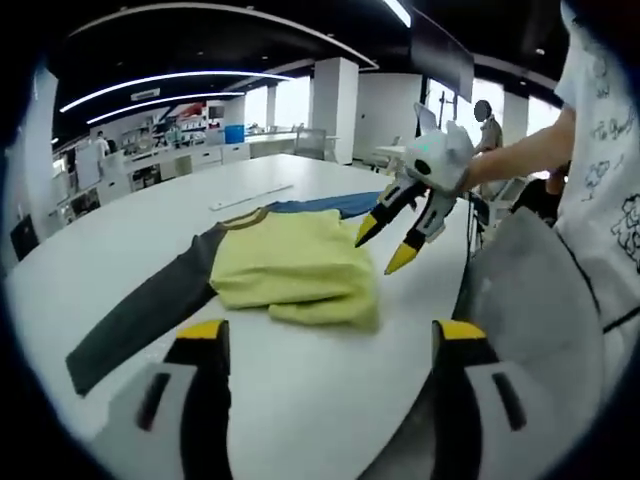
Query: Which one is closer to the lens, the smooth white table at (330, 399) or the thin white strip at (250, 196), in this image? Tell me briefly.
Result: Looks like the smooth white table.
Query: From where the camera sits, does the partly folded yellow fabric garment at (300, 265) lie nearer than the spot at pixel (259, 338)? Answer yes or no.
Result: no
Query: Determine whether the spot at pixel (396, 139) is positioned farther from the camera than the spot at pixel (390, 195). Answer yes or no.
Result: yes
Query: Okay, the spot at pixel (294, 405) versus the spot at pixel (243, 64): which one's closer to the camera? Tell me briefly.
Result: Pretty sure it's the spot at pixel (294, 405).
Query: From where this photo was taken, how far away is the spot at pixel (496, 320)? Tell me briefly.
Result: Its depth is about 0.195 m.
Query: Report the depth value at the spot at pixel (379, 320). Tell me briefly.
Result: Around 0.248 m.
